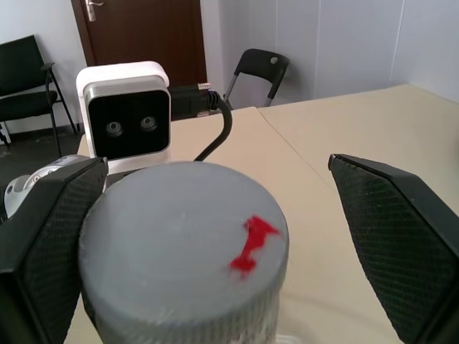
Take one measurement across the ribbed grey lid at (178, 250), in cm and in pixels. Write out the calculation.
Real size: about 4.5 cm
Edge pixels: (79, 244), (286, 257)
Apparent size = sqrt((286 - 79)^2 + (257 - 244)^2) = 207 px
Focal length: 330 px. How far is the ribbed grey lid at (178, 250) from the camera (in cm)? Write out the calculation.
Distance from the camera = focal length * real size / apparent size = 330 * 4.5 / 207 = 7.2 cm
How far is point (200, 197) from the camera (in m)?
0.081
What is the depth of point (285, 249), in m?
0.070
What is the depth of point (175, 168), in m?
0.092
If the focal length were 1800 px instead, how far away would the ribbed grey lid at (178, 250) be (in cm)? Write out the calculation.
Distance from the camera = focal length * real size / apparent size = 1800 * 4.5 / 207 = 39.1 cm
